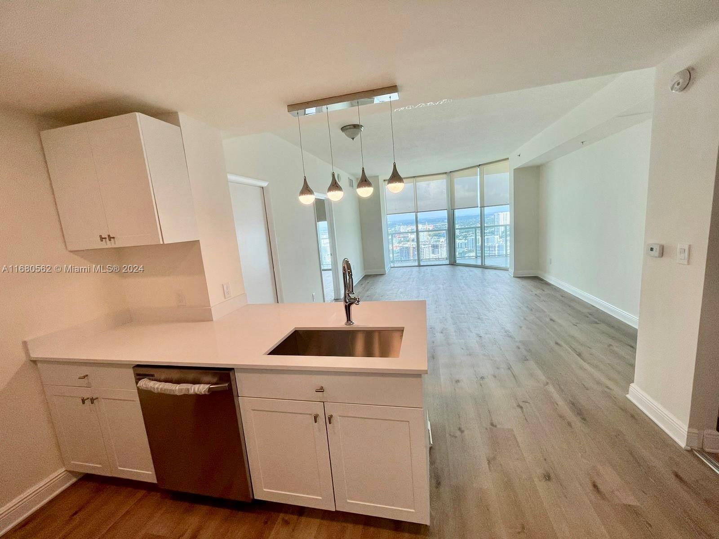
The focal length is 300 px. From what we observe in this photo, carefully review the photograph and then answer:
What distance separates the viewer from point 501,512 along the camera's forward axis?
4.89ft

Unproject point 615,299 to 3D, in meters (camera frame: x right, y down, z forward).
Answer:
(3.36, 0.40, 3.89)

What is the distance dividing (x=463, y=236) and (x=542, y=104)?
5021 millimetres

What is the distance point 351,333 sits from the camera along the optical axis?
1866 mm

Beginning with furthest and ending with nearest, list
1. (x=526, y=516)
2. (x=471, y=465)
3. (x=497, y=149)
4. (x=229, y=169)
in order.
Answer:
(x=497, y=149), (x=229, y=169), (x=471, y=465), (x=526, y=516)

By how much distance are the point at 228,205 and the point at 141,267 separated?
78cm

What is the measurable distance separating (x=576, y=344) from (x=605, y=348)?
249 millimetres

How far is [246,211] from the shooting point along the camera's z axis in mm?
3080

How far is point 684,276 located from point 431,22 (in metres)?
2.00

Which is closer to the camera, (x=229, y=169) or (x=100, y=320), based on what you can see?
(x=100, y=320)

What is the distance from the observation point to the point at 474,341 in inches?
136

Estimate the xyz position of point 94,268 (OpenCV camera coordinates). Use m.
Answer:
(-1.87, 0.00, 2.09)

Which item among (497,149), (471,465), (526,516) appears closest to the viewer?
(526,516)

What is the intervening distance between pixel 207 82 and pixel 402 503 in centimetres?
235

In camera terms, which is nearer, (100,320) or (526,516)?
(526,516)

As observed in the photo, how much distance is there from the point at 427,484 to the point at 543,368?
2.00 metres

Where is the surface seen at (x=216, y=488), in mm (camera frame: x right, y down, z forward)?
(-770, 1181, 1598)

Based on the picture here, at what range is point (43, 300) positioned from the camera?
1794 millimetres

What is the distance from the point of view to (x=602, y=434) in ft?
6.37

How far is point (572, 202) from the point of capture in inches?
191

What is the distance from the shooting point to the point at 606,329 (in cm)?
355

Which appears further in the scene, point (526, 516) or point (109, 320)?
point (109, 320)

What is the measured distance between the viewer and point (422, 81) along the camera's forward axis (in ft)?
6.02
